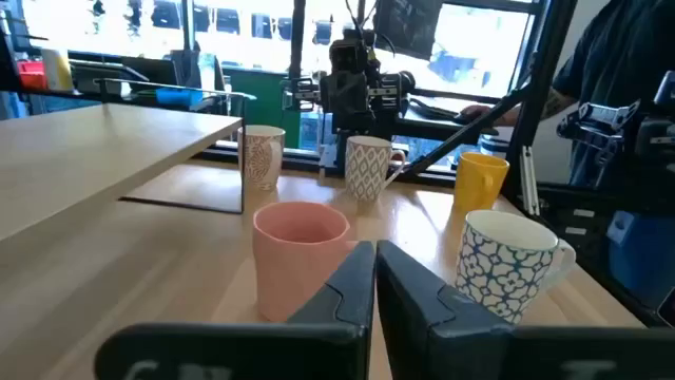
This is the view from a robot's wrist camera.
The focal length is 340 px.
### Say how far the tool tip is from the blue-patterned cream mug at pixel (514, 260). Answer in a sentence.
From the fingertips, the distance to the blue-patterned cream mug at pixel (514, 260) comes to 250 millimetres.

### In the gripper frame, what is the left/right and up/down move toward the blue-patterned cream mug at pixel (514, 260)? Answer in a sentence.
The sideways and vertical offset from the gripper's axis to the blue-patterned cream mug at pixel (514, 260) is 147 millimetres right and 106 millimetres down.

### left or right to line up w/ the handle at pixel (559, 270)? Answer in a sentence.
Aligning the TCP with the handle at pixel (559, 270) requires a shift to the right.

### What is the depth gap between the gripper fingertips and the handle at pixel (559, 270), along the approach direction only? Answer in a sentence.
In the pointing direction, the distance still to close between the jaws and the handle at pixel (559, 270) is 163 millimetres.

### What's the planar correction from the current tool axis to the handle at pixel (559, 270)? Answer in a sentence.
In the gripper's frame, pointing the fingers straight at the handle at pixel (559, 270) calls for a shift of 183 millimetres right and 111 millimetres down.

